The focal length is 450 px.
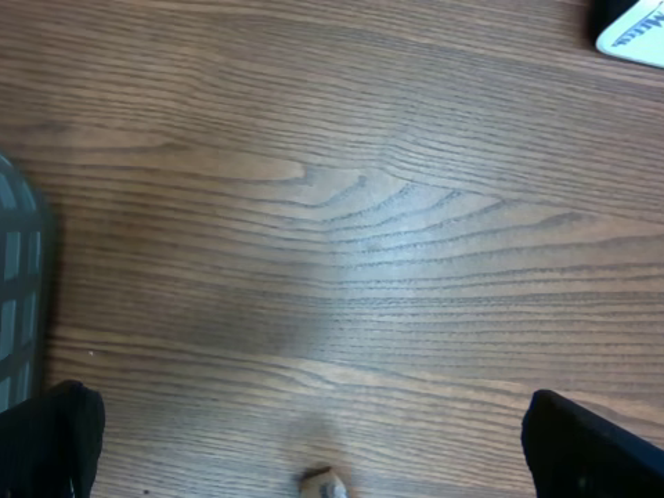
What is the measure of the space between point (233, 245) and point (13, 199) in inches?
4.67

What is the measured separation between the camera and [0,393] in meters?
0.193

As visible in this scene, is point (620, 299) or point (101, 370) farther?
point (620, 299)

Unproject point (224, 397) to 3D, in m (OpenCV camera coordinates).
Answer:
(-0.068, 0.094, 0.281)

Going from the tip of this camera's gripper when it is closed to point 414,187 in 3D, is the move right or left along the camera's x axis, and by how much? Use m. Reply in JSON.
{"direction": "right", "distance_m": 0.058}

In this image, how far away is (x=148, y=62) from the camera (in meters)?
0.268

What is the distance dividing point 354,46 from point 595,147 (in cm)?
17.2

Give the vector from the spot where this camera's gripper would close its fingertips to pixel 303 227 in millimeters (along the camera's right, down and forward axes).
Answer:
(-12, -47, 188)

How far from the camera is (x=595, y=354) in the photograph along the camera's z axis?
310 millimetres

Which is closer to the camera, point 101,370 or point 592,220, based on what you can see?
point 101,370

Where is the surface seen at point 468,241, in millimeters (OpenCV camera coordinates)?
(88, -5, 296)

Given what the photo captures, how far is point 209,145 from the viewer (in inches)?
10.78

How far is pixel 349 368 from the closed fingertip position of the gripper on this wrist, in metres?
0.200

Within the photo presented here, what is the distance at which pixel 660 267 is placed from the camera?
1.026 ft

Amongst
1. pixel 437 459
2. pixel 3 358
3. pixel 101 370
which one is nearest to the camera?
pixel 3 358

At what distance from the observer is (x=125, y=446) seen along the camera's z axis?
0.275 meters

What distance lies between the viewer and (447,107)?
0.954 feet

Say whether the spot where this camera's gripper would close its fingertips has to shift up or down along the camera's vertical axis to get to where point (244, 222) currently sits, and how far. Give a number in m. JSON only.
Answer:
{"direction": "up", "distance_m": 0.051}

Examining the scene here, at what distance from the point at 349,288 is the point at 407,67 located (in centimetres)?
14.5

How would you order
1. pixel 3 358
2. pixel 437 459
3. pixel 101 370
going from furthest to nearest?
1. pixel 437 459
2. pixel 101 370
3. pixel 3 358

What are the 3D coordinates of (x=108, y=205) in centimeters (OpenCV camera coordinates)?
(-13.7, -2.7, 26.8)

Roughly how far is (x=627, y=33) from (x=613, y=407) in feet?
0.787

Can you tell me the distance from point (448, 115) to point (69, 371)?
287 mm

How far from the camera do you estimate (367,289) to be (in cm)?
28.9

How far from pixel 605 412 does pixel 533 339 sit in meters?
0.074

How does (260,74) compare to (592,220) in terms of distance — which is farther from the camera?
(592,220)

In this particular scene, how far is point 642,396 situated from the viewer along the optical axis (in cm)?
31.5
